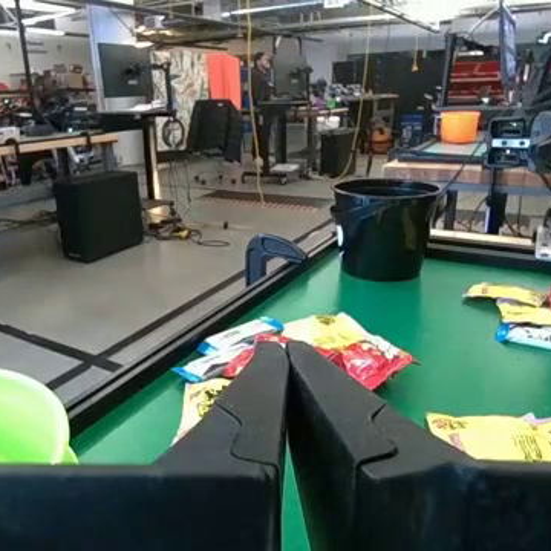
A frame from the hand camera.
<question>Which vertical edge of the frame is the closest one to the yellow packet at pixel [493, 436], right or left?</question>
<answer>Right.</answer>
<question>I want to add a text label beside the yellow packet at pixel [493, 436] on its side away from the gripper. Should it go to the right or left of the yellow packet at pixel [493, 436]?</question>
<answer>Right.</answer>
